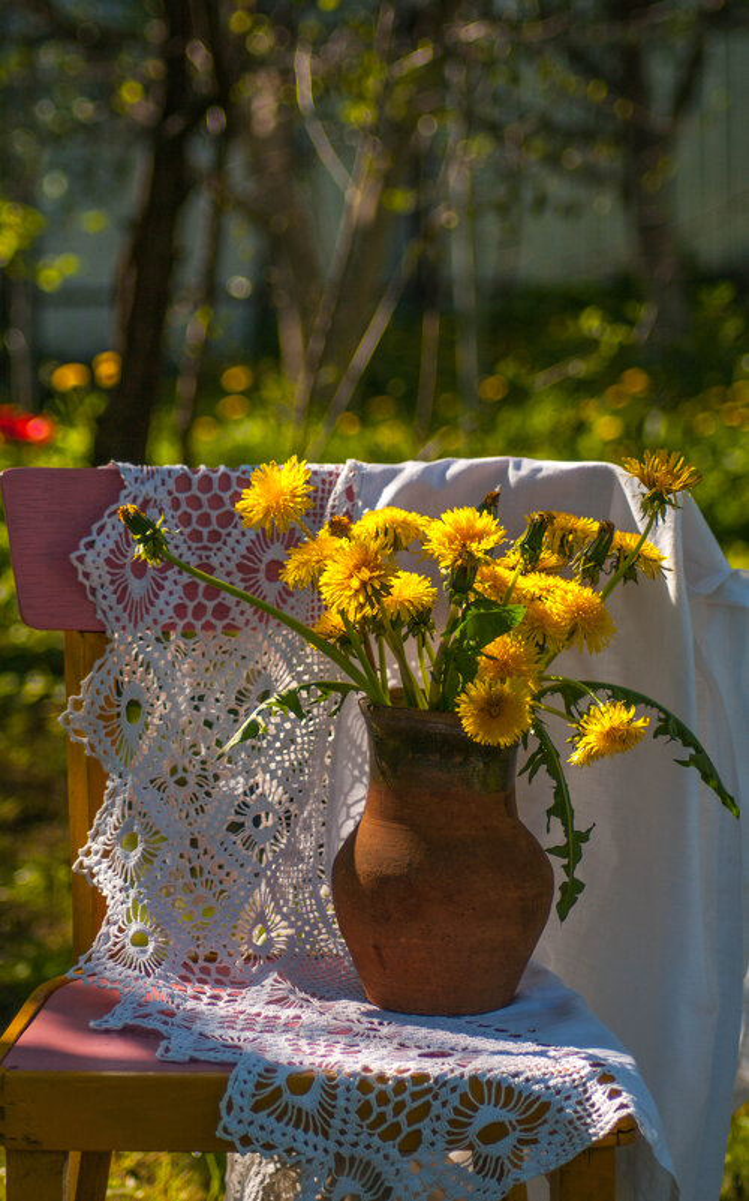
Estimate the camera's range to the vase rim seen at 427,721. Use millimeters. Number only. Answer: 1306
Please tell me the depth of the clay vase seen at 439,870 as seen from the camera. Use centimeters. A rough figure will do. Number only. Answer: 131
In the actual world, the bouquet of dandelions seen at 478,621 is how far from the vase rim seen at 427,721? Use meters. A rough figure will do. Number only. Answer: 0.09
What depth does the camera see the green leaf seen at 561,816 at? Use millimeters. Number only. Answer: 1324
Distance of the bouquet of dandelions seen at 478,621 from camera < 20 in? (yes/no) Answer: no
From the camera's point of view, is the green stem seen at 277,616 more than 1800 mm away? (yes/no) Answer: no
